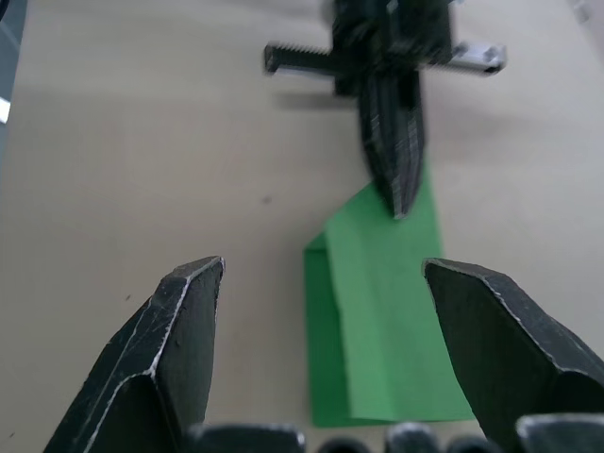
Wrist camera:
**Question:** Can you estimate how far the spot at pixel (410, 66) is from the spot at pixel (511, 291)? Answer in millimeters.
**Answer:** approx. 134 millimetres

**Question:** Can you estimate how far the spot at pixel (161, 310) is from the spot at pixel (429, 45)? Answer in millimeters.
**Answer:** approx. 155 millimetres

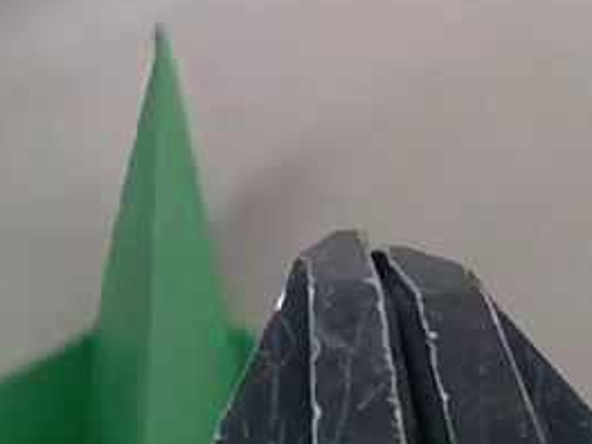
**Question:** Can you estimate how far the spot at pixel (298, 181) is from the spot at pixel (417, 350)? Answer in millimeters.
**Answer:** approx. 147 millimetres

**Question:** Can you estimate how far the spot at pixel (320, 280) is from the spot at pixel (449, 391)? Answer in millimeters.
**Answer:** approx. 18 millimetres

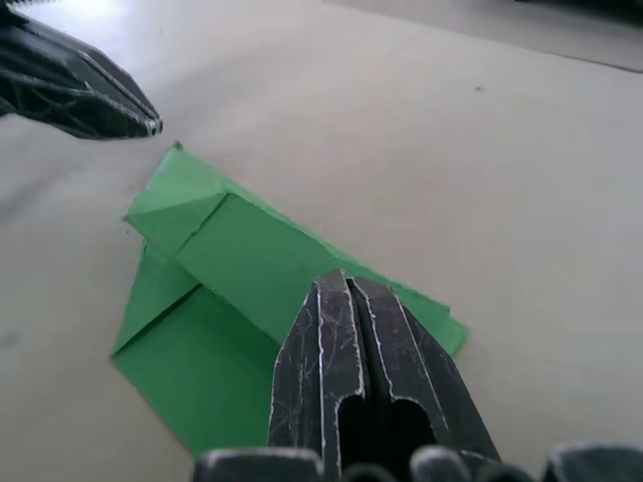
**Question:** Can you estimate how far the spot at pixel (318, 305) is from the spot at pixel (142, 215)? Answer in millimeters.
**Answer:** approx. 94 millimetres

**Question:** Can you estimate how far the spot at pixel (362, 227) is from the spot at pixel (142, 186)? Answer in millimeters.
**Answer:** approx. 97 millimetres

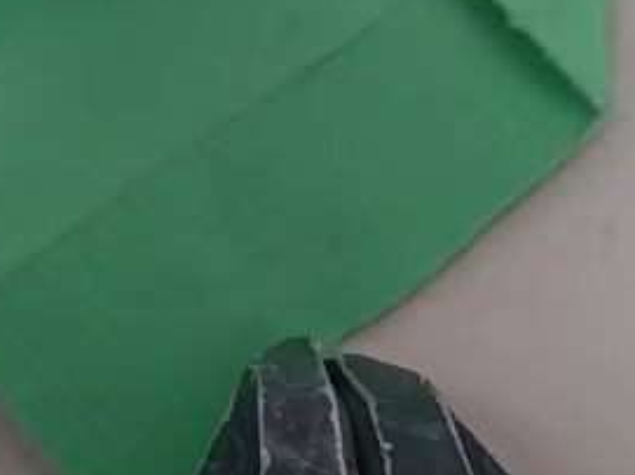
**Question:** Can you estimate how far the spot at pixel (235, 427) is from the spot at pixel (212, 455)? Answer in millimeters.
**Answer:** approx. 3 millimetres

**Question:** Can you estimate how far the spot at pixel (108, 174) is from the spot at pixel (228, 253)? Answer in millimeters.
**Answer:** approx. 20 millimetres

